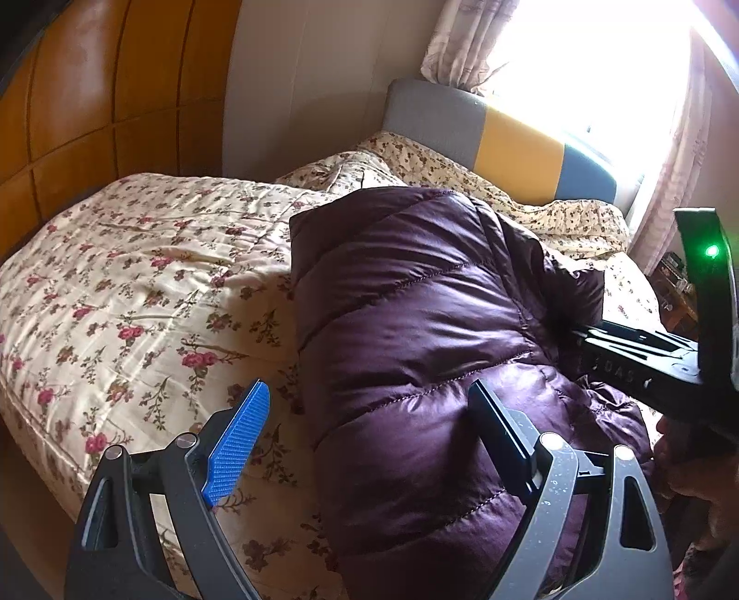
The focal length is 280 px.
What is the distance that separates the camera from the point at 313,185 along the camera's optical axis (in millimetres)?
649

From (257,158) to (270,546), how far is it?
130.7 cm

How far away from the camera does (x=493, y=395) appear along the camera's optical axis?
0.313 ft

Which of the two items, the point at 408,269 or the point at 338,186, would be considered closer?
the point at 408,269

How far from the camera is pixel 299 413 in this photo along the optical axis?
0.185m

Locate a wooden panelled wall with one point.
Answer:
(93, 106)

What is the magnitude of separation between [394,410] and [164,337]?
0.211m

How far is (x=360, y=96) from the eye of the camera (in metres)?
0.986

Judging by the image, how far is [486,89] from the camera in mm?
860

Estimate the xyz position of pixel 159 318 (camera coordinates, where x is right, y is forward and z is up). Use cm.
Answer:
(-19.7, 21.5, -0.8)

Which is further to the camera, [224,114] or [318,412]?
[224,114]

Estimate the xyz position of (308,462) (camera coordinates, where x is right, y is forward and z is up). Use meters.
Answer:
(-0.039, 0.160, -0.097)

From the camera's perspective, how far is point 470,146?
0.878 meters

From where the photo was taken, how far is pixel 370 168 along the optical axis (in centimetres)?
72.4

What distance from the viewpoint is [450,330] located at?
134mm

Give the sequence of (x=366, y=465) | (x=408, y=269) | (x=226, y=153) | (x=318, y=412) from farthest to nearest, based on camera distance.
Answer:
(x=226, y=153) > (x=408, y=269) > (x=318, y=412) > (x=366, y=465)

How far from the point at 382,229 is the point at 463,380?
0.103 m

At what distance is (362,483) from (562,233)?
4.062 feet
